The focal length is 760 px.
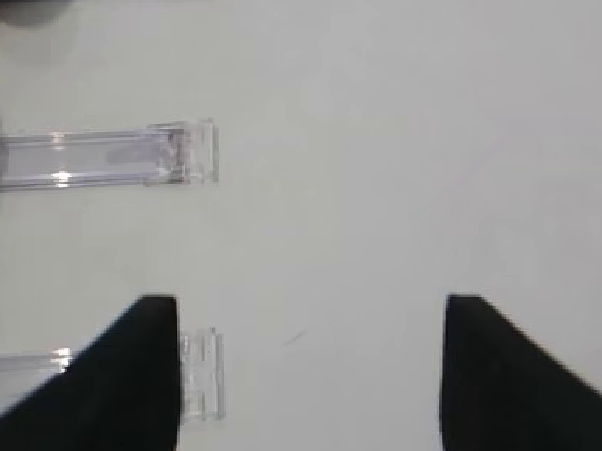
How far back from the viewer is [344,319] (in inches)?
13.14

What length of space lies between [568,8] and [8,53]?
1.089 ft

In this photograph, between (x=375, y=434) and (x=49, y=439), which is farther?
(x=375, y=434)

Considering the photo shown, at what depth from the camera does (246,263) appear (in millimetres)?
348

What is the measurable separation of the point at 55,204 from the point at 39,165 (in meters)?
0.025

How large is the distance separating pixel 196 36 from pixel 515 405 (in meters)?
0.380

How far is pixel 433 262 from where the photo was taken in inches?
13.98

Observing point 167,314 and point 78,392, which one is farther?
point 167,314

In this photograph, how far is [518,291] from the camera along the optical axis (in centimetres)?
35.0

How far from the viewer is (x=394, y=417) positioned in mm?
313

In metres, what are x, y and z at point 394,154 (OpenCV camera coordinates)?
(0.048, -0.037, 0.391)

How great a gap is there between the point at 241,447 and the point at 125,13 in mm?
265

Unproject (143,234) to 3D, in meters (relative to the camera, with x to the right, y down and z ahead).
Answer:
(-0.073, 0.004, 0.355)

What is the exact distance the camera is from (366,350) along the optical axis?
12.86 inches

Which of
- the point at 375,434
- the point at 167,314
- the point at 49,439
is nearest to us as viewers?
the point at 49,439

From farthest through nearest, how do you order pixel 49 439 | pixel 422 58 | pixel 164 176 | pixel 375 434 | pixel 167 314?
1. pixel 422 58
2. pixel 164 176
3. pixel 375 434
4. pixel 167 314
5. pixel 49 439

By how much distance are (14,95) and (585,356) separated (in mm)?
308

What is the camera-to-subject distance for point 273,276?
0.345 meters

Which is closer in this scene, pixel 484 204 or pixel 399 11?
pixel 484 204

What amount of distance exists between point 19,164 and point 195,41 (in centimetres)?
12.4

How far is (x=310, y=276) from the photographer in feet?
1.135

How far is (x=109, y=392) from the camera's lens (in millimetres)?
87

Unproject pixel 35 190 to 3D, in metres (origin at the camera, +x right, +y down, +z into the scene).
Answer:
(-0.127, -0.017, 0.365)
